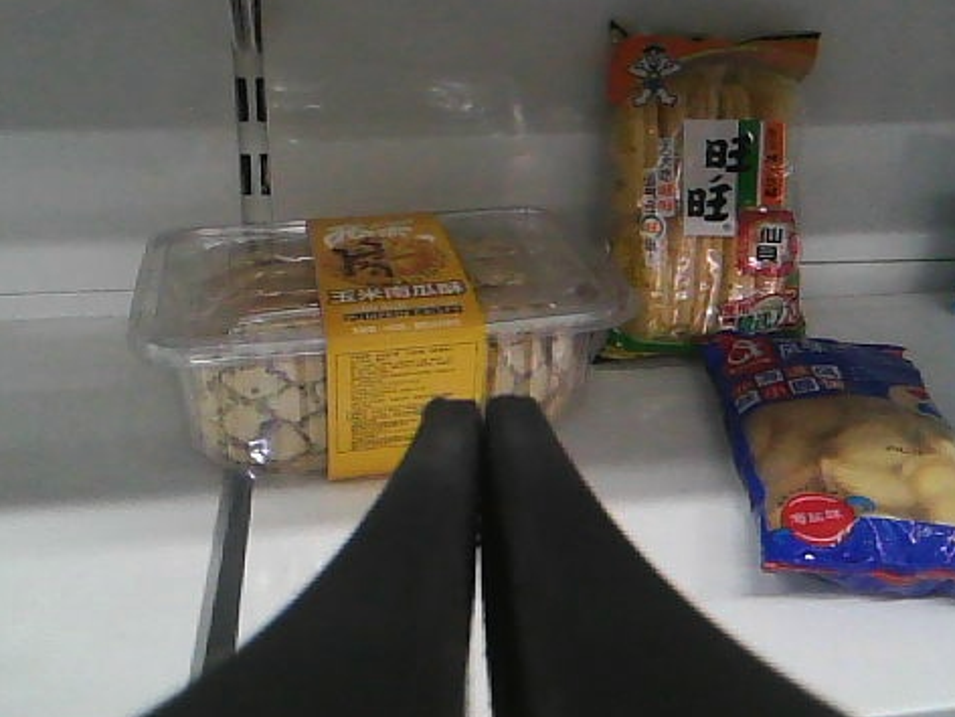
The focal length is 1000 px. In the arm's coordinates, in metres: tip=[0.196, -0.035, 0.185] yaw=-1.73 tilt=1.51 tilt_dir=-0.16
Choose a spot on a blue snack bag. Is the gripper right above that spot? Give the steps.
Blue snack bag: at (866, 468)
Going straight down, the gripper lands: below the picture
Gap right in the picture ≈ 0.180 m
Gap up in the picture ≈ 0.265 m
Picture right, in the arm's axes = (cos(yaw), sin(yaw)) = (cos(-1.73), sin(-1.73)) = (-0.159, -0.987)
Picture up, in the arm's axes = (-sin(yaw), cos(yaw)) = (0.987, -0.159)
Move = gap right × picture right + gap up × picture up = 0.180 × (-0.159, -0.987) + 0.265 × (0.987, -0.159) = (0.233, -0.220) m
Target = tip + move = (0.196, -0.035) + (0.233, -0.220) = (0.429, -0.255) m
Length of the move = √(0.233² + (-0.220)²) = 0.320 m
Lined up (within 0.02 m)? 0.320 ≥ 0.02, so no
